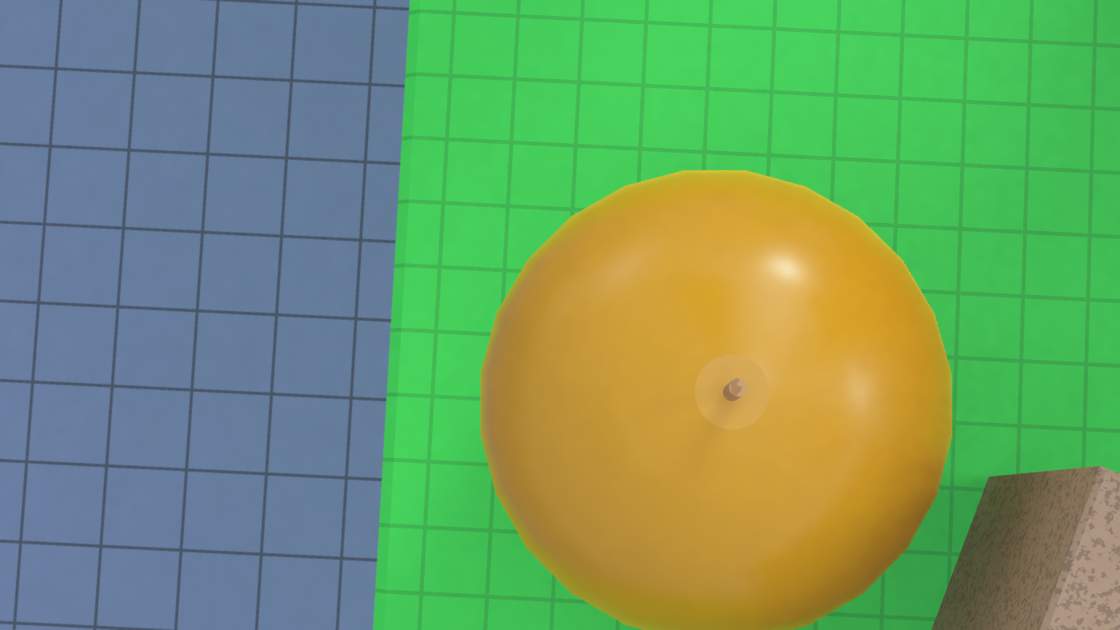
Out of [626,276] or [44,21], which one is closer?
[626,276]

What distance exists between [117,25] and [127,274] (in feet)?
0.43

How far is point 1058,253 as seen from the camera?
36.1 cm

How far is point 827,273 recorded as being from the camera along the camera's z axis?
0.30 m

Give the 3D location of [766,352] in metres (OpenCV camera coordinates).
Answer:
(0.029, 0.005, 0.292)

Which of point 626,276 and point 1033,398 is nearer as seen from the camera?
point 626,276

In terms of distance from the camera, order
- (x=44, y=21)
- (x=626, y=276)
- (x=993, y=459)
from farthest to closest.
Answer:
(x=44, y=21)
(x=993, y=459)
(x=626, y=276)

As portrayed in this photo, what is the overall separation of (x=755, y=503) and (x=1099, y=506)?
1.83 inches

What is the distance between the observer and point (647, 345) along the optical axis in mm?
294

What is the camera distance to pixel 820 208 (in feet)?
1.02

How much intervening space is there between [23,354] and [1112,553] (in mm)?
869

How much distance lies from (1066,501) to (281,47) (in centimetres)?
84.4

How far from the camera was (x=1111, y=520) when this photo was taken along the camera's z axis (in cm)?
28.2

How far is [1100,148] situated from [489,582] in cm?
12.9

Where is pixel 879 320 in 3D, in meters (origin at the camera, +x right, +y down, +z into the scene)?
(0.046, 0.001, 0.300)

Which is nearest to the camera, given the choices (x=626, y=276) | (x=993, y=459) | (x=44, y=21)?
(x=626, y=276)

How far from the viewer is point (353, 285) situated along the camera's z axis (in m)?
1.08

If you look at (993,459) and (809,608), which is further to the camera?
(993,459)

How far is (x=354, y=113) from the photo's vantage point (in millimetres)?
1090

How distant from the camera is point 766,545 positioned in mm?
295

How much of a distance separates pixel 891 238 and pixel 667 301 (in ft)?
0.26

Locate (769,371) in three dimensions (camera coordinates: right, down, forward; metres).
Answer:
(0.029, 0.008, 0.292)

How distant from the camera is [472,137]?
0.36 metres
